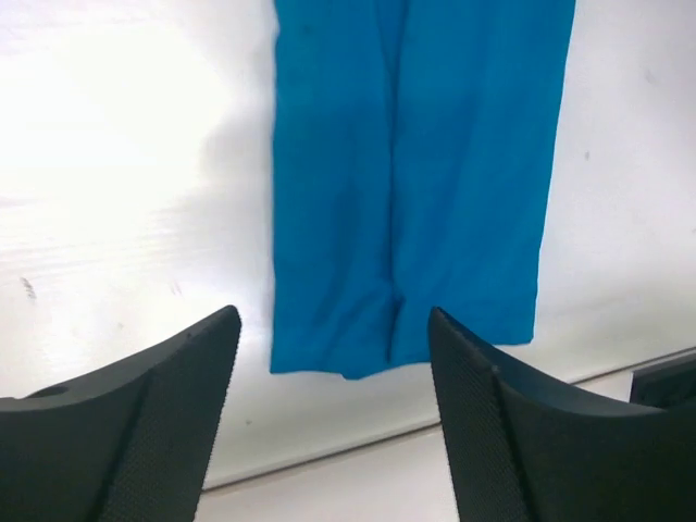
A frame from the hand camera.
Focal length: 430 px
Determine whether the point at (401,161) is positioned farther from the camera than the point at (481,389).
Yep

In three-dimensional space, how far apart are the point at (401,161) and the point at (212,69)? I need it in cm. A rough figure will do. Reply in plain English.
From the point at (401,161) to the point at (212,69) it is 12 centimetres.

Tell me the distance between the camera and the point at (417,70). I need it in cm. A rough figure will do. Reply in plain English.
The point at (417,70) is at a depth of 25 centimetres.

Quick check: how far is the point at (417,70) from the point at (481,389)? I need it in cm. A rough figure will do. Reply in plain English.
Taking depth into account, the point at (417,70) and the point at (481,389) are 22 centimetres apart.

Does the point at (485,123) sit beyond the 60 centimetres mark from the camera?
Nope

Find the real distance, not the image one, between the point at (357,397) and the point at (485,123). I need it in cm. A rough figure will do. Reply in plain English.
The point at (357,397) and the point at (485,123) sit about 21 centimetres from each other.

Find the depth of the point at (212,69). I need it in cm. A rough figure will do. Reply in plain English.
The point at (212,69) sits 23 centimetres from the camera.

